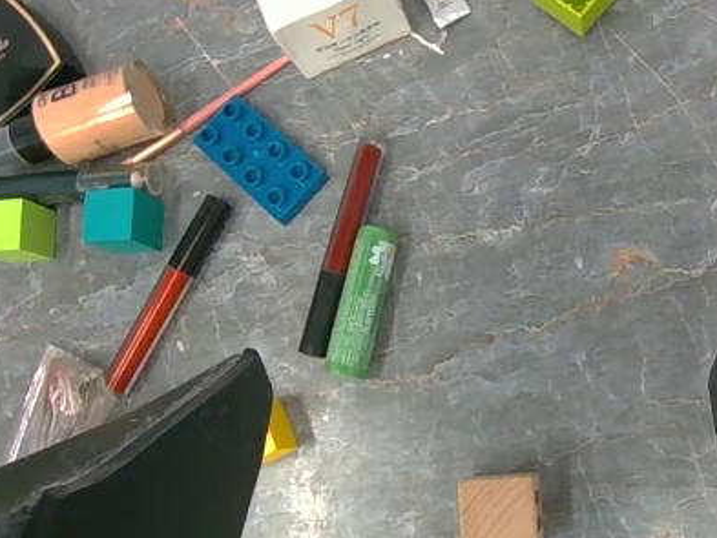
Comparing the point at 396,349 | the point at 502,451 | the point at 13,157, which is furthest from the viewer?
the point at 13,157

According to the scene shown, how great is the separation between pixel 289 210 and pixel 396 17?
103 millimetres

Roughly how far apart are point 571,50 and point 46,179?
26.0 cm

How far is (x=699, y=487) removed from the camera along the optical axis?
1.005 ft

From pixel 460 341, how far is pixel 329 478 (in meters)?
0.084

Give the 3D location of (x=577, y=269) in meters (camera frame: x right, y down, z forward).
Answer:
(0.097, 0.000, 0.340)

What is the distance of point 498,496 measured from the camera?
0.993 ft

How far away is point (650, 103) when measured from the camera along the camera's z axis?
1.130 feet

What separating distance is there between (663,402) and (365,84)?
204 mm

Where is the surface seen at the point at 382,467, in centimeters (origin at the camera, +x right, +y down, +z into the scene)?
(1.2, 8.8, 35.0)

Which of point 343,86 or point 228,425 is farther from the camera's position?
point 343,86

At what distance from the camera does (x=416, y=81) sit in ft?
1.252

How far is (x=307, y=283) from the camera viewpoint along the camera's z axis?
378 mm

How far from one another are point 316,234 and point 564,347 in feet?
0.421

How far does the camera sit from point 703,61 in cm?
34.0

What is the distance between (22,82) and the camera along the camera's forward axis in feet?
1.395

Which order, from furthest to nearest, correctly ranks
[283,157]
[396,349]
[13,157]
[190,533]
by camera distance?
[13,157] > [283,157] > [396,349] > [190,533]

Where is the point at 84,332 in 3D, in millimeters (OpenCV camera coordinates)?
(-129, 31, 408)

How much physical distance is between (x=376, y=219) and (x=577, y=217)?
0.093 m

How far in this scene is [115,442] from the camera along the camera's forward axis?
10.4 centimetres

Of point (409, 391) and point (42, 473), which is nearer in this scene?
point (42, 473)

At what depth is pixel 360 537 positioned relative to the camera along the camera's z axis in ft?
1.137

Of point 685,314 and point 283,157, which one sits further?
point 283,157
